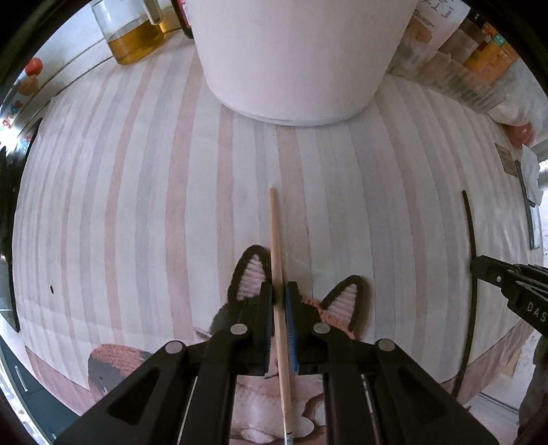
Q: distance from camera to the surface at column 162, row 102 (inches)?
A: 5.5 in
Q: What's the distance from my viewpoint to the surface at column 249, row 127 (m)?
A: 0.139 m
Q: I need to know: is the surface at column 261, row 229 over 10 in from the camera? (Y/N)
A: N
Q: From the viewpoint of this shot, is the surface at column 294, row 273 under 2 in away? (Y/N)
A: N
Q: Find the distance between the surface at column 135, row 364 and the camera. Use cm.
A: 11.3 cm
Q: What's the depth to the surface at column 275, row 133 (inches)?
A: 5.5 in
